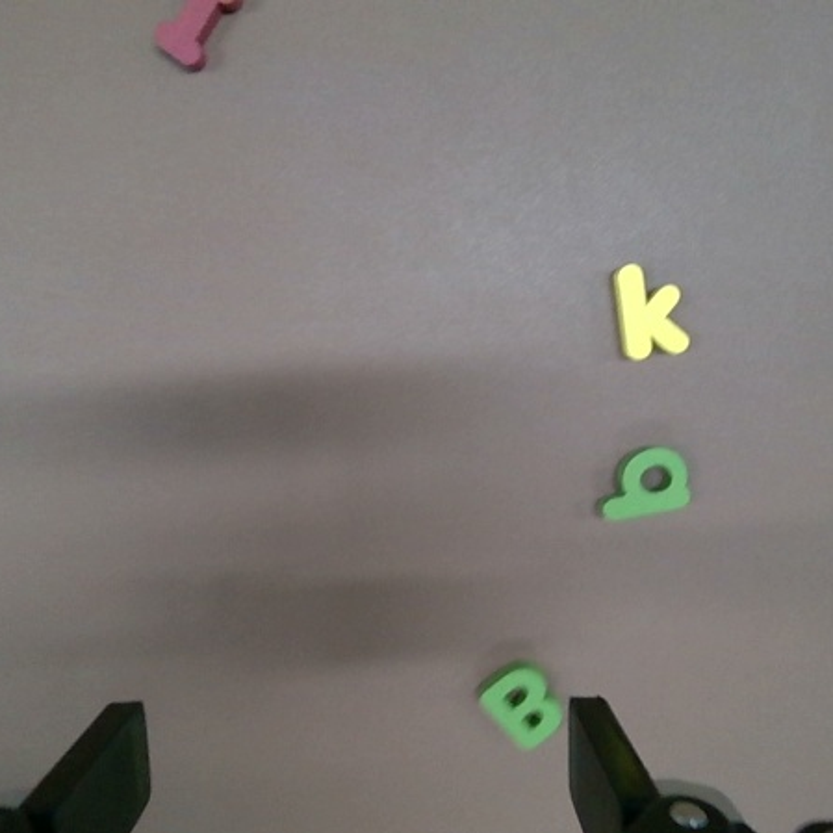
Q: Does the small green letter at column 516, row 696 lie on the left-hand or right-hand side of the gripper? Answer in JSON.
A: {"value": "right"}
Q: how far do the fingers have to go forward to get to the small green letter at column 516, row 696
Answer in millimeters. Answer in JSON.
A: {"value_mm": 114}
